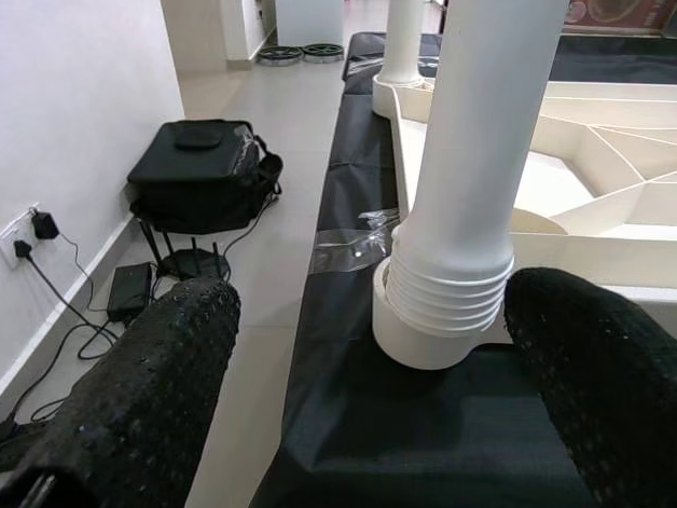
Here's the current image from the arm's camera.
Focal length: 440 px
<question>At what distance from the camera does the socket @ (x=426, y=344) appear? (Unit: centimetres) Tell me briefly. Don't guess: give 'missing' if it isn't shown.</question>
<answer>The camera is 20.0 centimetres from the socket @ (x=426, y=344).</answer>
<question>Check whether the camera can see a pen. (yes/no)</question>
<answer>No.</answer>
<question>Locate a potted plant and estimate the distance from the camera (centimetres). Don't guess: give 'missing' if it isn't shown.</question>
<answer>missing</answer>
